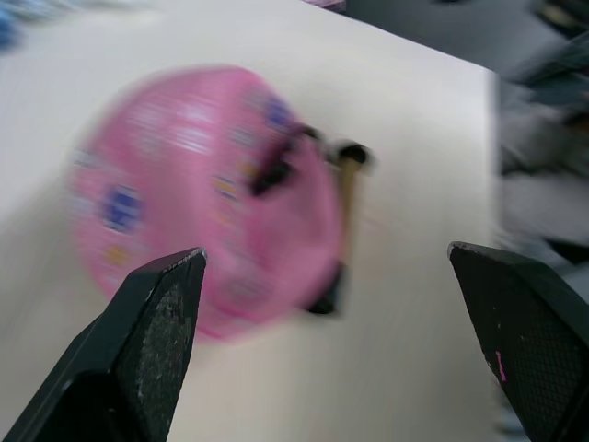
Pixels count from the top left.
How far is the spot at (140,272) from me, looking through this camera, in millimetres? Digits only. 74
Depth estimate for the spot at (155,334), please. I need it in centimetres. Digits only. 6.7
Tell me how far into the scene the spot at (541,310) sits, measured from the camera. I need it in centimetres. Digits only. 6.6
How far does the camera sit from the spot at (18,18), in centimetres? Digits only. 44.0
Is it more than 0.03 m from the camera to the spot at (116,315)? yes
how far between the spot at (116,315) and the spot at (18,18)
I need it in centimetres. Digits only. 55.1
